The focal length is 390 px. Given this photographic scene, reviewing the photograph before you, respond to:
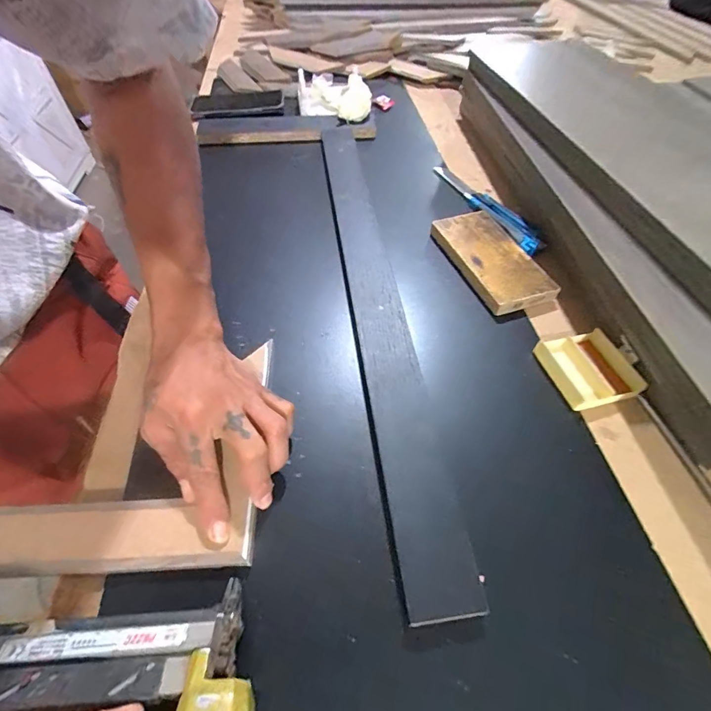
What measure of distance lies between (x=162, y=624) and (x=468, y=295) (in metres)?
0.381

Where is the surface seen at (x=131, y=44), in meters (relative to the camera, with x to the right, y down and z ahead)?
(-0.156, -0.217, 0.270)

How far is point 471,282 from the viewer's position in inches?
16.99

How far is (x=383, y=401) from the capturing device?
0.329 m

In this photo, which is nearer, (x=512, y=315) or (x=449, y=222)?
(x=512, y=315)

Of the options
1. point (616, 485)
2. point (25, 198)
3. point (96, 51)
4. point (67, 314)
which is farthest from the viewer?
point (67, 314)

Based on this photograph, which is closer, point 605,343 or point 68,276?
point 605,343

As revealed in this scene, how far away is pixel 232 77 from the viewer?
772 mm

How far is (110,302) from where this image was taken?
48.3 centimetres

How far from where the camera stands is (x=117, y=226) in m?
0.722

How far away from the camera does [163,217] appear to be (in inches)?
12.43

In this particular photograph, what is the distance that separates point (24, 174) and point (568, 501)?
0.528 meters

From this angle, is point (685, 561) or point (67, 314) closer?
point (685, 561)

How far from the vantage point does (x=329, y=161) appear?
0.578 metres

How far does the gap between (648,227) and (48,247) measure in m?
0.547

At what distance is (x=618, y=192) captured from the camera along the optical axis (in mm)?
373

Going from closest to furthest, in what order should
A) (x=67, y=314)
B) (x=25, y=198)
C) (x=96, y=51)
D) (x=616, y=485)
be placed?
(x=96, y=51)
(x=616, y=485)
(x=25, y=198)
(x=67, y=314)

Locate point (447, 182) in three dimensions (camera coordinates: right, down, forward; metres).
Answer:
(0.134, -0.252, 0.562)

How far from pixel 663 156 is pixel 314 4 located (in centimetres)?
76.1

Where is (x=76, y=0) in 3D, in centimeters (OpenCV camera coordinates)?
(-16.2, -20.7, 22.5)

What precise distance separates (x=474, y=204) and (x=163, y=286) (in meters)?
0.399

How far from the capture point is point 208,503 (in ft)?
0.878

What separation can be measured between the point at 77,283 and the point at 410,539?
1.483ft
